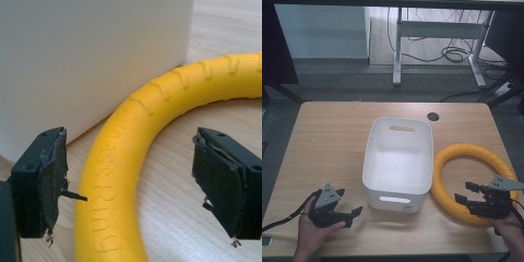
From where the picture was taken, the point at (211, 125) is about 0.225 m away.
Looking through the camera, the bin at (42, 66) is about 0.160 m away.
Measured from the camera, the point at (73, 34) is 0.165 m away.
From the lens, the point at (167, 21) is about 0.228 m away.
